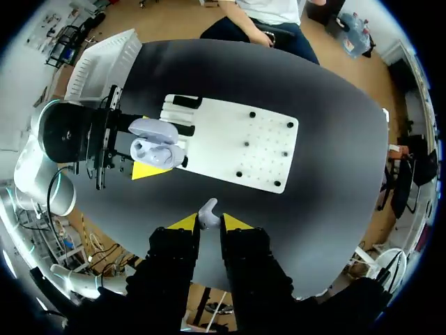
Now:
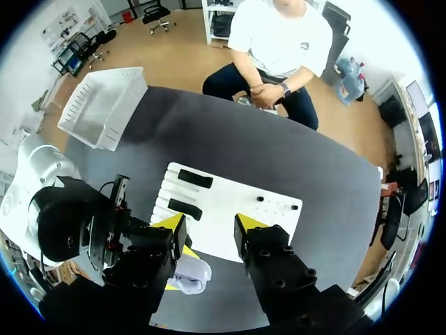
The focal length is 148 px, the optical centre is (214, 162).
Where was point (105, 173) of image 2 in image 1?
hidden
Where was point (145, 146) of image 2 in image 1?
[144, 89]
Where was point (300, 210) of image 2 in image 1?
[296, 129]
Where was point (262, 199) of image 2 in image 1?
[254, 114]
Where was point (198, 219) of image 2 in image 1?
[191, 135]
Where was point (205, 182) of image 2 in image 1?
[197, 102]
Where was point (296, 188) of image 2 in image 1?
[291, 107]
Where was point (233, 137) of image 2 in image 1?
[222, 66]
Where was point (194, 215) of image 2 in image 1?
[189, 133]
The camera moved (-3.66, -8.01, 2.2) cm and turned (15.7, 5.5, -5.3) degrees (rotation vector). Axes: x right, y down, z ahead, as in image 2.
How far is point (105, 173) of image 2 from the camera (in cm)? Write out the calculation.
Same point in image 1: hidden, so can't triangulate
Estimated depth ~ 31.6 cm
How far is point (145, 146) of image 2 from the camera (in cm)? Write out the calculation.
Same point in image 1: (144, 89)
Lens distortion: too large to triangulate
Estimated depth ~ 32.6 cm
